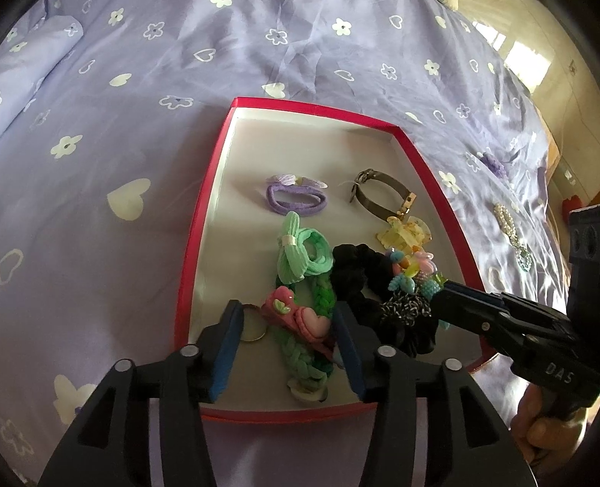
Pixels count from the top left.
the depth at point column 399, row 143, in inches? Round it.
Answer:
Depth: 10 inches.
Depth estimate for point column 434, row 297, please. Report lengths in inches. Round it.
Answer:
Estimated at 5 inches.
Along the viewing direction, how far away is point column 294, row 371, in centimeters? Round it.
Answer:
About 11 centimeters from the camera.
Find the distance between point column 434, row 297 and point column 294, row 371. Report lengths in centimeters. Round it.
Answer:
Straight line: 9 centimeters.
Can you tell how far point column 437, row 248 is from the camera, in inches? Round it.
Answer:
Roughly 7 inches from the viewpoint.
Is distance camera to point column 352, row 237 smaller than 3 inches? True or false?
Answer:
false
